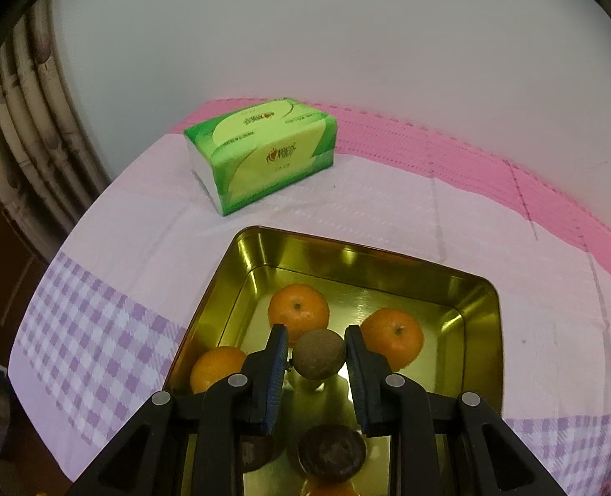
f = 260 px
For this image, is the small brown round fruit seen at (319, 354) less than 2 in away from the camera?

no

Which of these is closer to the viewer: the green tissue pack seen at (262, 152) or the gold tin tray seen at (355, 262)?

the gold tin tray

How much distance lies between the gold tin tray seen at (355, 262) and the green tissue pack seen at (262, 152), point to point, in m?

about 0.124 m

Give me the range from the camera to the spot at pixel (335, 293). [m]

about 0.182 m

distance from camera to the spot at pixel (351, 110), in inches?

about 14.9 in

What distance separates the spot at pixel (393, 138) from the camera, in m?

about 0.324 m

